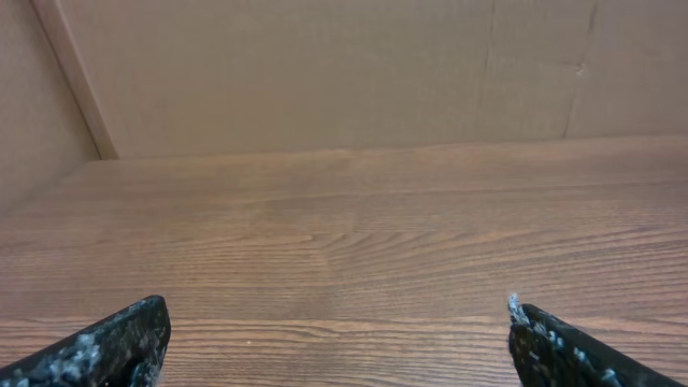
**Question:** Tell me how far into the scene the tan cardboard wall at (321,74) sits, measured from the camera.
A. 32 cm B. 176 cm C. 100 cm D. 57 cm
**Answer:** D. 57 cm

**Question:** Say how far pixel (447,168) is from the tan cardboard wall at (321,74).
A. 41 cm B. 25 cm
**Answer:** B. 25 cm

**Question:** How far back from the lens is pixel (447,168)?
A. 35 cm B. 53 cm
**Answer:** B. 53 cm

